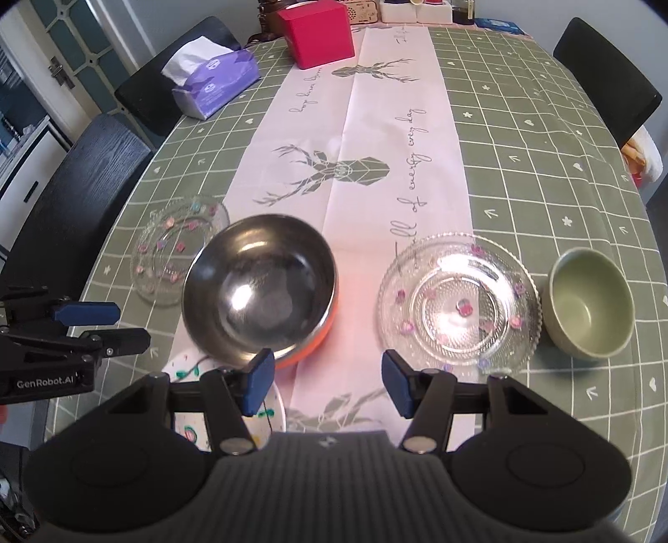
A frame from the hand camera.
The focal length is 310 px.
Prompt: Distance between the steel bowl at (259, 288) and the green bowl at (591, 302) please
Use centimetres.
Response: 32.3 cm.

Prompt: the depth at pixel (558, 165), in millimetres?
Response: 313 mm.

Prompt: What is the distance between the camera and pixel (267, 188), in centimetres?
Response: 37.6 cm.

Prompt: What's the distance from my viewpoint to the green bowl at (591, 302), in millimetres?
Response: 229 mm.

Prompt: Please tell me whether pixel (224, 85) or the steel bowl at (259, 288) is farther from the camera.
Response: Pixel (224, 85).

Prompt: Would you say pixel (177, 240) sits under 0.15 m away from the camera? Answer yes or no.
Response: No.

